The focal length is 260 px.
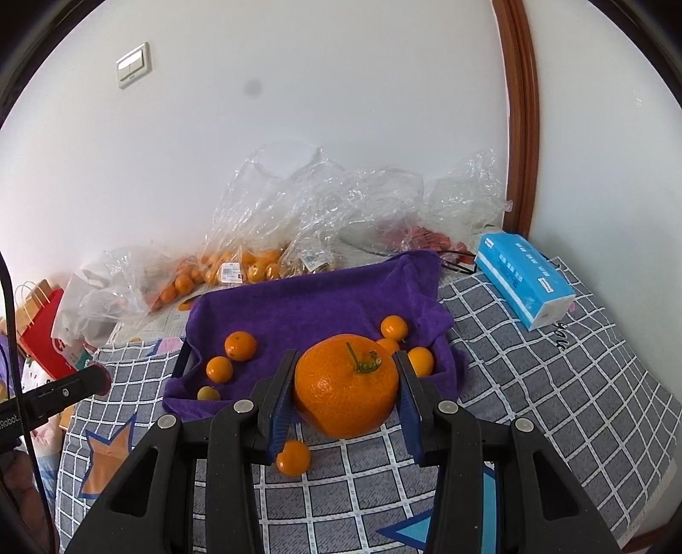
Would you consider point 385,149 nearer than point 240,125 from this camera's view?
No

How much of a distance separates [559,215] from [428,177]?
1.013 feet

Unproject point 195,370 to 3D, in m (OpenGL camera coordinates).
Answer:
(-0.193, -0.102, -0.286)

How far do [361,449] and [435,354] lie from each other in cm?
12.5

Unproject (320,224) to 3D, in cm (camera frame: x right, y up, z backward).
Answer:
(-3.9, 10.5, -40.7)

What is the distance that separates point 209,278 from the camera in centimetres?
46.5

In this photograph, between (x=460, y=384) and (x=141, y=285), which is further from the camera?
(x=141, y=285)

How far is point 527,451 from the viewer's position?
0.051 metres

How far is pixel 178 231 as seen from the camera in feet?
1.596

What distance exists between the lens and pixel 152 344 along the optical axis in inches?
14.11

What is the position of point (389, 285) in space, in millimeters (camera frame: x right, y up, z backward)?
(63, 8, -379)

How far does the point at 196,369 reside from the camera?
0.289 metres

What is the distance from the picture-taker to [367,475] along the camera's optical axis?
19.6 cm

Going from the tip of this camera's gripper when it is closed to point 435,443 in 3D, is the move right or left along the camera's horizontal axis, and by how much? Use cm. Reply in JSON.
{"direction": "right", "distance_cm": 2.5}

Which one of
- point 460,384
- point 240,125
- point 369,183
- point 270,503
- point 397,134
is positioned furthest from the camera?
point 397,134

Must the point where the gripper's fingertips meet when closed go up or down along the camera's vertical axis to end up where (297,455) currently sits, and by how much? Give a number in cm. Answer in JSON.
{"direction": "down", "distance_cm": 11.1}

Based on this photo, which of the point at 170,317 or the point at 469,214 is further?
the point at 469,214

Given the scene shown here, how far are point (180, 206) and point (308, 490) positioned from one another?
549mm

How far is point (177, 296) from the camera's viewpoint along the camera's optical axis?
45.6cm

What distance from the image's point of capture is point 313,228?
41.1 cm

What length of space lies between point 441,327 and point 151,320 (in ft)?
1.642

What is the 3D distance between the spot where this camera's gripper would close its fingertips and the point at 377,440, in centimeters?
14.7

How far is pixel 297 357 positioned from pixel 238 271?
15.00 inches

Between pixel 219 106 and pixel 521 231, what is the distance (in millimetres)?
722

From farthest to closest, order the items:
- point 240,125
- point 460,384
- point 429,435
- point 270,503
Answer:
point 240,125
point 460,384
point 270,503
point 429,435

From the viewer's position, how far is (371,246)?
42.3cm

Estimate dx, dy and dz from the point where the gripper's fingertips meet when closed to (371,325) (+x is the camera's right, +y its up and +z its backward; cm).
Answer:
(3.1, -0.8, -20.0)
